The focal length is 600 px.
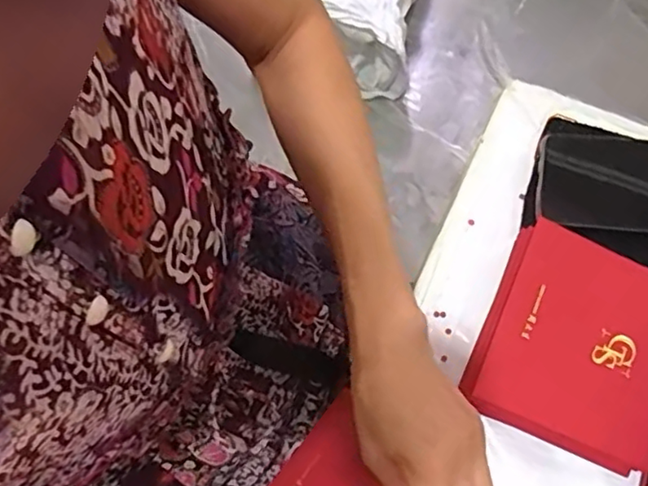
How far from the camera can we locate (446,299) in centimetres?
46.2

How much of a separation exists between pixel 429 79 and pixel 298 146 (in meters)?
1.151

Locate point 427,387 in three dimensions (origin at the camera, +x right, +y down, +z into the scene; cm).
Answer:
(6.1, 8.5, 34.1)

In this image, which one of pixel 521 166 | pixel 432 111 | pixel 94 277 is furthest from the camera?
pixel 432 111

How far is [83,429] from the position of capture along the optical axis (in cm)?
28.9

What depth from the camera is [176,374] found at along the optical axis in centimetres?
33.8

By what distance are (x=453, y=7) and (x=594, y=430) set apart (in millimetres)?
1346

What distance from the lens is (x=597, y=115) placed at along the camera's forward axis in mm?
492

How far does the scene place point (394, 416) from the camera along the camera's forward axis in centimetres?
32.8

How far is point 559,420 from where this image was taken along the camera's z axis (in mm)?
384

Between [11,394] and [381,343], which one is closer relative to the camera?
[11,394]

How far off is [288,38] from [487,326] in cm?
22.7

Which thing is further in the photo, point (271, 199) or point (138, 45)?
point (271, 199)

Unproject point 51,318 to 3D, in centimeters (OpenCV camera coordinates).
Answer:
(-10.5, 3.1, 25.2)

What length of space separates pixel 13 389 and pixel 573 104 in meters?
0.454

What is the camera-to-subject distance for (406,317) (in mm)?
365

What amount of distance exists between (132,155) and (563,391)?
305 millimetres

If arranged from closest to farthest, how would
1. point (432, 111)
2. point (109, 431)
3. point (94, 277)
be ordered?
point (94, 277), point (109, 431), point (432, 111)

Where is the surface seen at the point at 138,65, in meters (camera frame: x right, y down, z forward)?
(-0.075, -0.072, 0.273)

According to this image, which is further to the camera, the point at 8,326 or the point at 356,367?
the point at 356,367

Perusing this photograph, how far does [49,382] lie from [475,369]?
25.6cm

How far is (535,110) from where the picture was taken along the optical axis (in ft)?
1.671

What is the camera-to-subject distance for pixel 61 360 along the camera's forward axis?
260 millimetres
